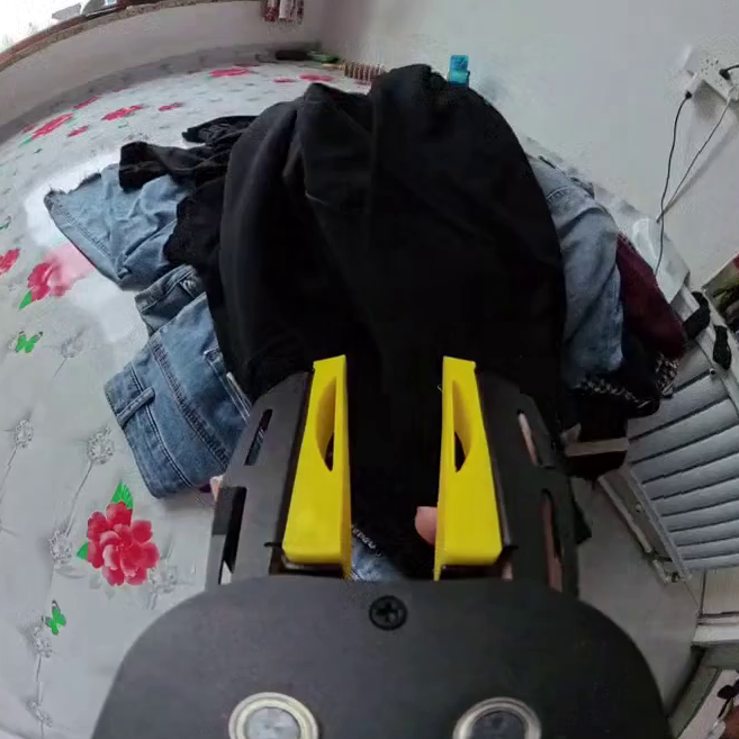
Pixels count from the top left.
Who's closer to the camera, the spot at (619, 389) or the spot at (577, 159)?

spot at (619, 389)

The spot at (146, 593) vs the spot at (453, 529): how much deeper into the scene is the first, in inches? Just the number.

4.5

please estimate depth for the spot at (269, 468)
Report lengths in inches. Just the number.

3.0

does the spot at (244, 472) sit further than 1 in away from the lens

yes

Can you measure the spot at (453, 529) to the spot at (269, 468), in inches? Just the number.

1.9

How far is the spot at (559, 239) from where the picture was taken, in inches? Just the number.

9.5

